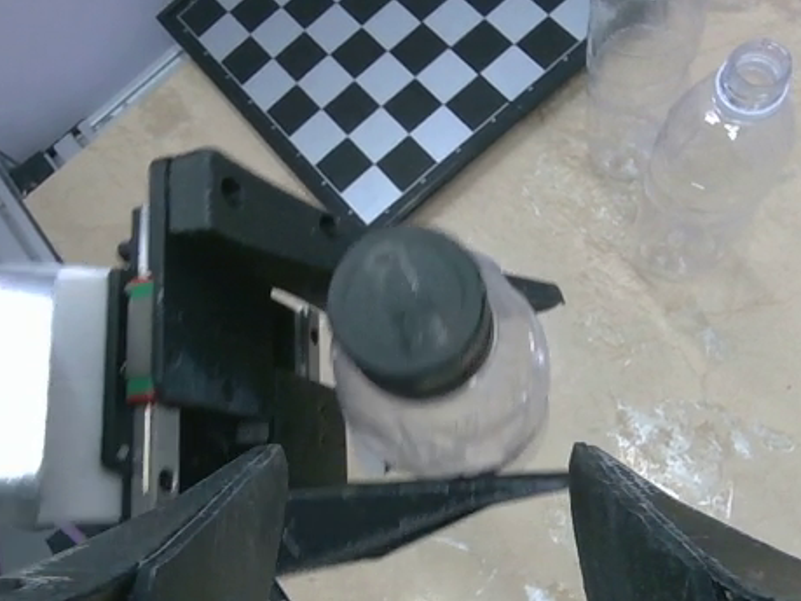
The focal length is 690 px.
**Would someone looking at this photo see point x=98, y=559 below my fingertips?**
Yes.

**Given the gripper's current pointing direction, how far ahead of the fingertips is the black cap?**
0.008 meters ahead.

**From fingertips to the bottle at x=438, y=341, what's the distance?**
Distance is 0.036 meters.

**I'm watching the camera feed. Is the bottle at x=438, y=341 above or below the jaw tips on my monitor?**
The bottle at x=438, y=341 appears above the jaw tips in the 2D image.

